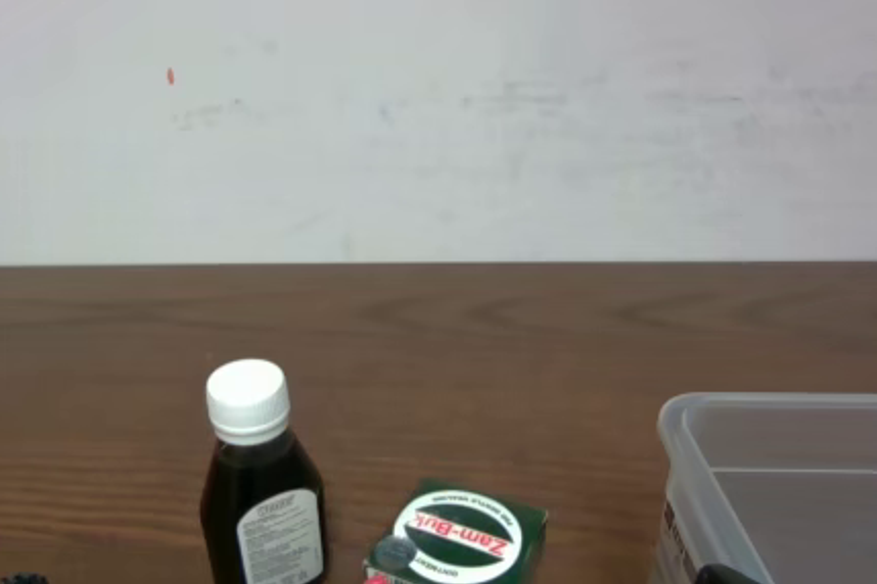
If a list named the white cap at <248, 397> as the compact one and the green Zam-Buk box at <456, 554> as the bulky one, would the list contain an error? Answer in JSON.
=> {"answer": "no"}
If a list named the green Zam-Buk box at <456, 554> as the bulky one and the white cap at <248, 397> as the compact one, would the list contain an error? Answer in JSON.
=> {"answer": "no"}
If this photo were placed immediately to the left of another photo, would the white cap at <248, 397> be closer to the join than to this photo's outer edge? Answer in JSON.
=> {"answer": "no"}
